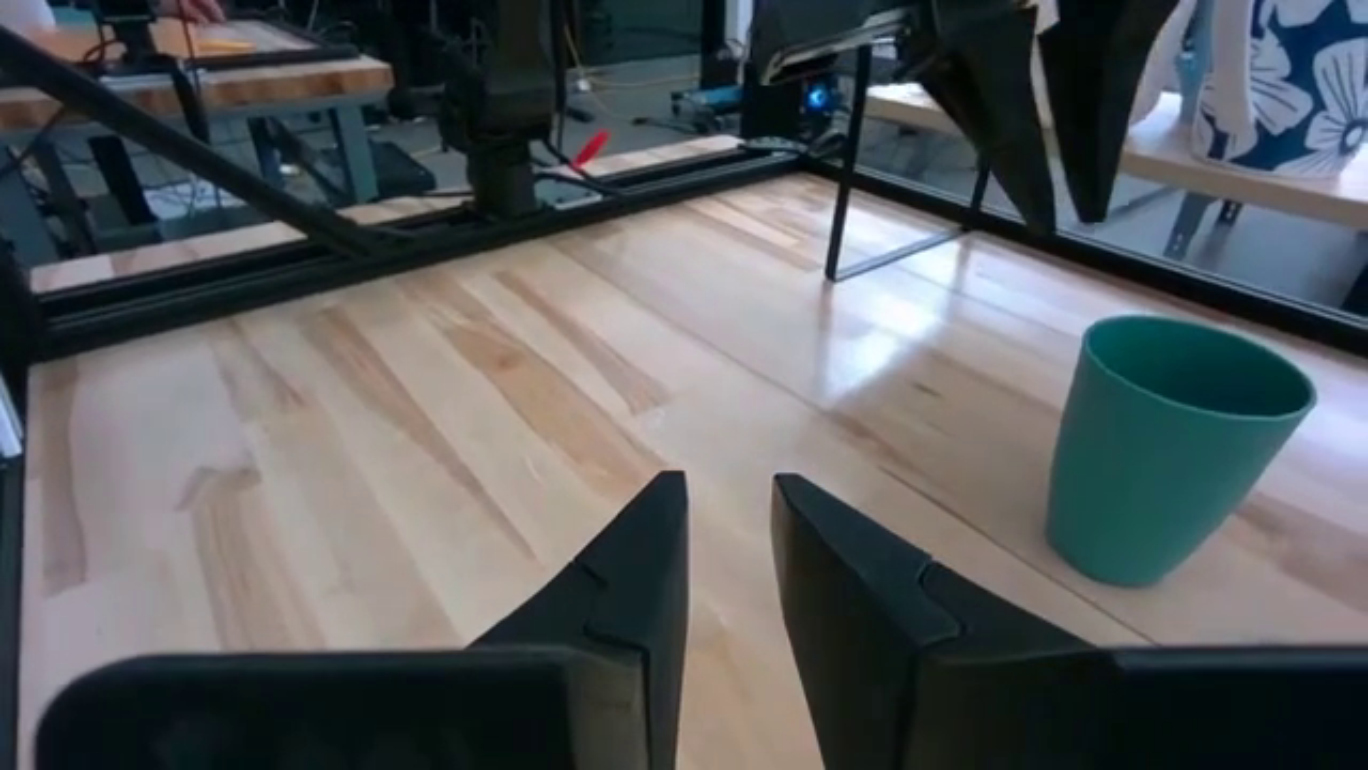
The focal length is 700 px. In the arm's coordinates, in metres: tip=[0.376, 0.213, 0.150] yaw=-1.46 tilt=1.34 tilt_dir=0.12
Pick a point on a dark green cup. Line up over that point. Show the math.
Dark green cup: at (1142, 450)
Spot straight below the gripper: below the image
Error right in the image ≈ 0.163 m
Error up in the image ≈ 0.124 m
Image right, in the arm's axes = (cos(yaw), sin(yaw)) = (cos(-1.46), sin(-1.46)) = (0.111, -0.994)
Image up, in the arm's axes = (-sin(yaw), cos(yaw)) = (0.994, 0.111)
Move = error right × image right + error up × image up = 0.163 × (0.111, -0.994) + 0.124 × (0.994, 0.111) = (0.141, -0.148) m
Target = tip + move = (0.376, 0.213) + (0.141, -0.148) = (0.517, 0.065) m
Length of the move = √(0.141² + (-0.148)²) = 0.204 m
Lined up before the move (within 0.02 m)? 0.204 ≥ 0.02, so no
